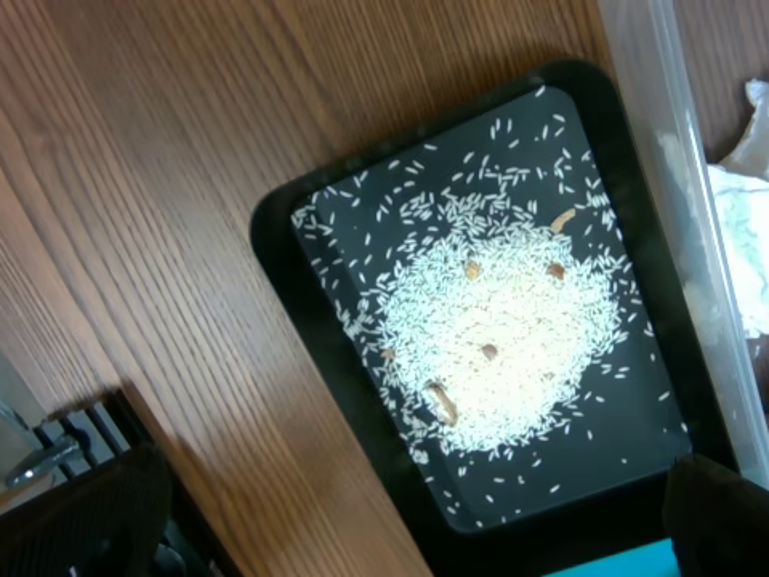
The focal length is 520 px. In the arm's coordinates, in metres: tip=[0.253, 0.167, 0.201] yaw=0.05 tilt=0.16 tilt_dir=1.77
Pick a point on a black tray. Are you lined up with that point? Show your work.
Black tray: pixel (622, 459)
Where the gripper would land: (428, 242)
Gap right in the image ≈ 0.126 m
Gap up in the image ≈ -0.139 m
Image right, in the arm's axes = (cos(yaw), sin(yaw)) = (cos(0.05), sin(0.05)) = (0.999, 0.050)
Image up, in the arm's axes = (-sin(yaw), cos(yaw)) = (-0.050, 0.999)
Move = gap right * image right + gap up * image up = 0.126 * (0.999, 0.050) + (-0.139) * (-0.050, 0.999) = (0.133, -0.133) m
New position = tip + move = (0.253, 0.167) + (0.133, -0.133) = (0.386, 0.034) m
Length of the move = sqrt(0.133^2 + (-0.133)^2) = 0.188 m
Lined up (within 0.02 m)? 0.188 >= 0.02, so no
